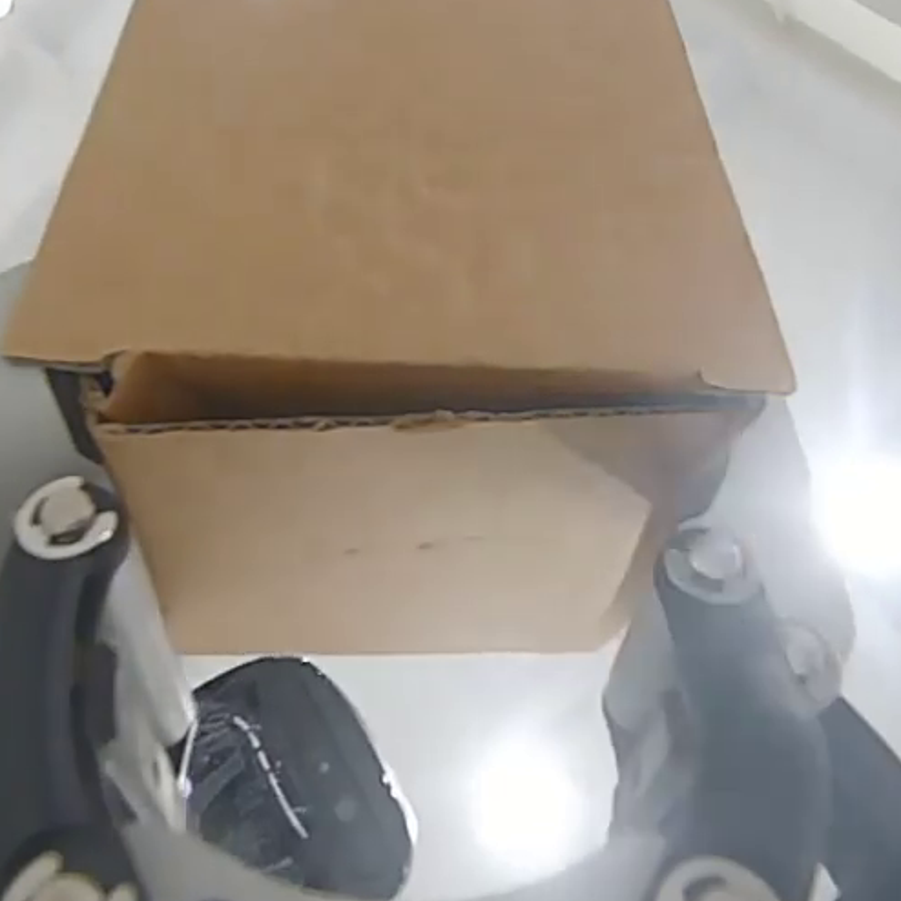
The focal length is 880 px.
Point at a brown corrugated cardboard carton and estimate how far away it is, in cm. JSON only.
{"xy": [398, 279], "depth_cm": 9.7}
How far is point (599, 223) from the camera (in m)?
0.103
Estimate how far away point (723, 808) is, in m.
0.069
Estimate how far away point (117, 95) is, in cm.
11.4
